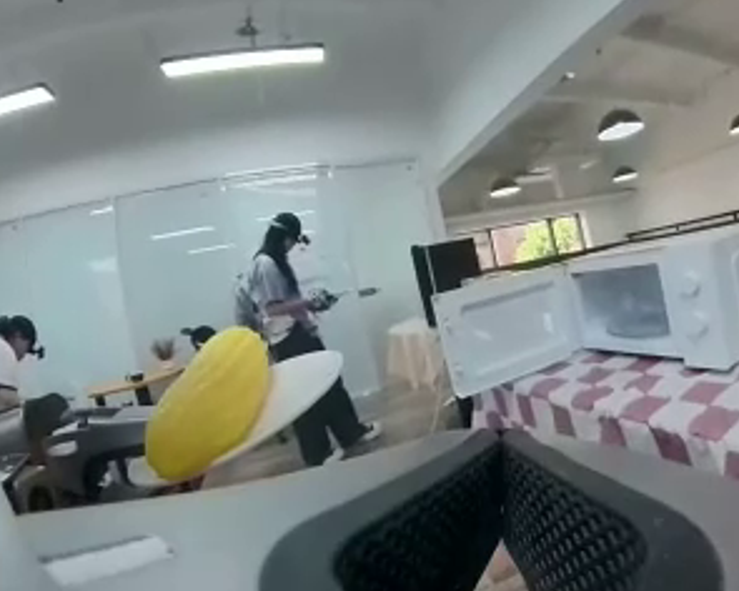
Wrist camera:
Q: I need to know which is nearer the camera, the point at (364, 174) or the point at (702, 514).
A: The point at (702, 514).
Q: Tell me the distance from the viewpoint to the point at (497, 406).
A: 102.1 centimetres.
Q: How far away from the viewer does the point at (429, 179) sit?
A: 406.3 centimetres.
